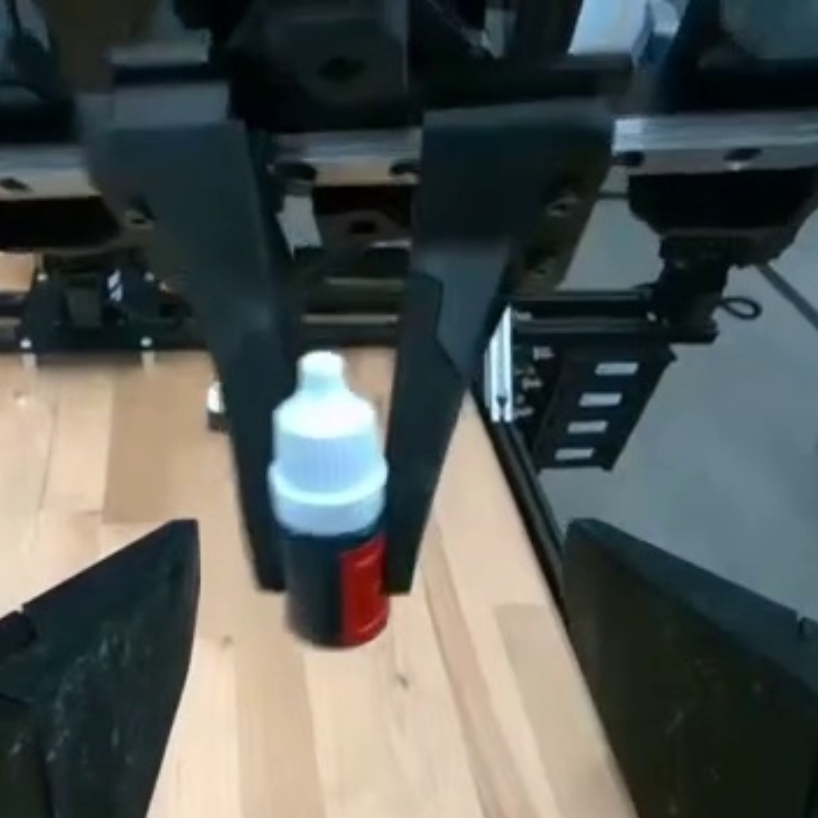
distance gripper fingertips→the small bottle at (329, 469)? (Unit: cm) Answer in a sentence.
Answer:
The distance separating the small bottle at (329, 469) from the fingertips is 1.6 cm.
